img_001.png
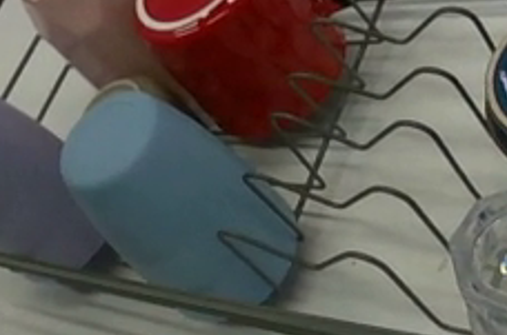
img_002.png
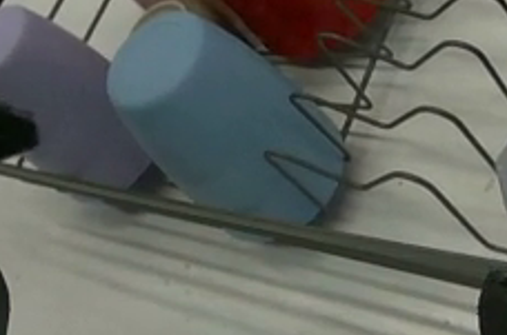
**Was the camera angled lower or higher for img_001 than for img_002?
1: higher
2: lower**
1

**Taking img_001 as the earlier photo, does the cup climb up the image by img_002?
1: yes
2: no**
1

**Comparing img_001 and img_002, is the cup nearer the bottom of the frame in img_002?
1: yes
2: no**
2

